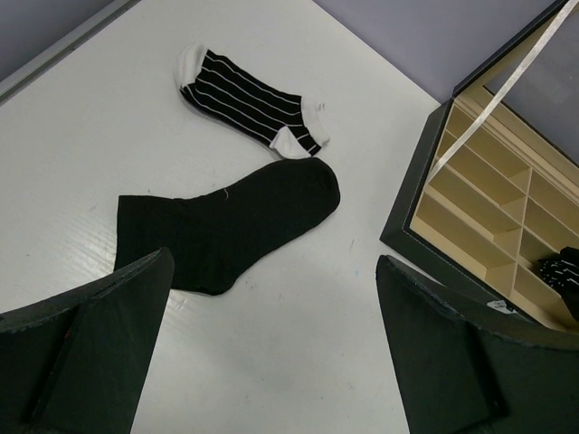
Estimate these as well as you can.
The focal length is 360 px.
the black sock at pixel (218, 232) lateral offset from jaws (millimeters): 66 left
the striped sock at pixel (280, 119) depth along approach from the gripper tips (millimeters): 284
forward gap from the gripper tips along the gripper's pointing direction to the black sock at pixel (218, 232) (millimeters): 134
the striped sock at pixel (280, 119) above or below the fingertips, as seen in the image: above
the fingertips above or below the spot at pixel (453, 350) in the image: above
